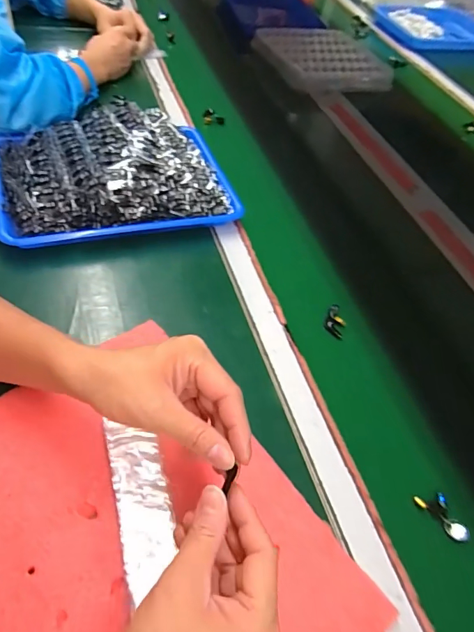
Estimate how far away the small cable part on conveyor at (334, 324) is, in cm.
53.3
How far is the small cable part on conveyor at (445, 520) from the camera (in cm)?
40.1
